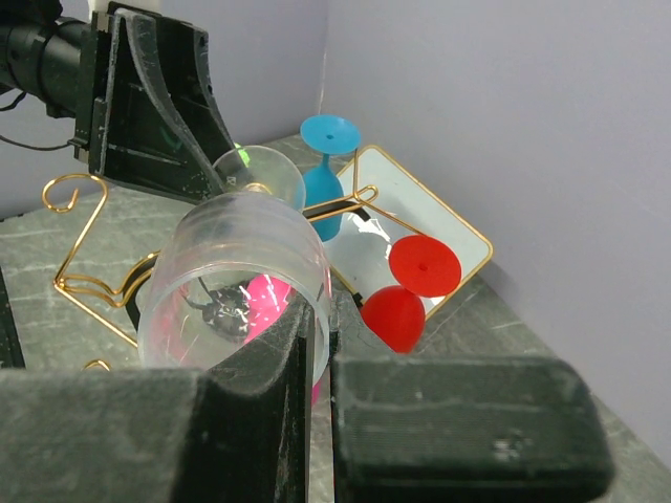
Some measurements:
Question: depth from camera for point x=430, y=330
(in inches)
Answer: Somewhere near 27.0 in.

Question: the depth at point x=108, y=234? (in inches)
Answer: I'd say 28.4 in.

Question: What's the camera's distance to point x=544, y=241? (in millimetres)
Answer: About 629 mm from the camera.

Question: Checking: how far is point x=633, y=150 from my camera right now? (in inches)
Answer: Point x=633, y=150 sits about 18.8 in away.

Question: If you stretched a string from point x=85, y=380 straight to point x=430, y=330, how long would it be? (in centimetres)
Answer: I get 68.6 cm.

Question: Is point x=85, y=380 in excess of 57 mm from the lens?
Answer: no

